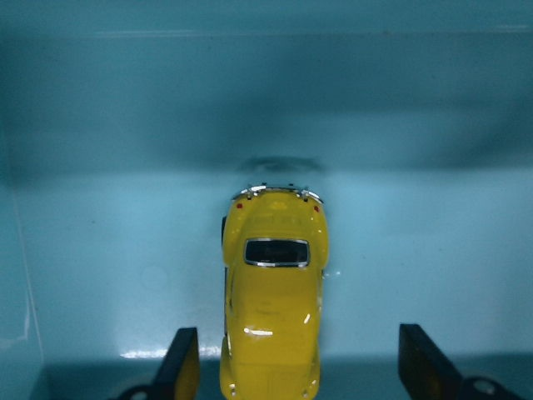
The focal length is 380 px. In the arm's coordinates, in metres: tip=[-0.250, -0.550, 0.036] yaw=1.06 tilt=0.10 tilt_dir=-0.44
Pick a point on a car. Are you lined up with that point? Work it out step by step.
Car: at (275, 227)
Going straight down, the gripper lands at: (297, 342)
Error right in the picture: about -0.008 m
Error up in the picture: about 0.049 m
Picture right, in the arm's axes = (cos(yaw), sin(yaw)) = (cos(1.06), sin(1.06)) = (0.489, 0.872)
Picture up, in the arm's axes = (-sin(yaw), cos(yaw)) = (-0.872, 0.489)
Move = error right * picture right + error up * picture up = -0.008 * (0.489, 0.872) + 0.049 * (-0.872, 0.489) = (-0.047, 0.017) m
Goal = tip + move = (-0.250, -0.550) + (-0.047, 0.017) = (-0.297, -0.533) m
Length of the move = sqrt((-0.047)^2 + 0.017^2) = 0.050 m
Lined up (within 0.02 m)? 0.050 >= 0.02, so no
